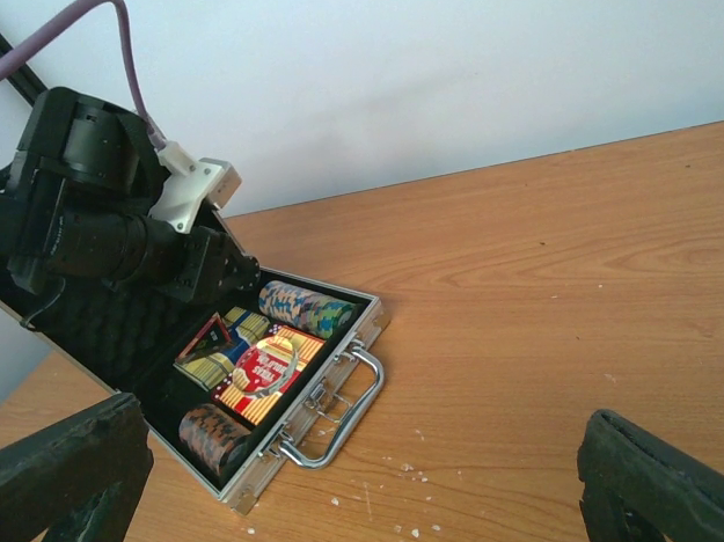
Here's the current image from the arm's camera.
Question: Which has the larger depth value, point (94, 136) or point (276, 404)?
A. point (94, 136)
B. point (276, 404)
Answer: B.

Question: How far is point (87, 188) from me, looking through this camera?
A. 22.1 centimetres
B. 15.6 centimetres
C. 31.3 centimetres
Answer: C.

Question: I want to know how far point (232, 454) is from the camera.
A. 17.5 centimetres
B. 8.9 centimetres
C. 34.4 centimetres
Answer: C.

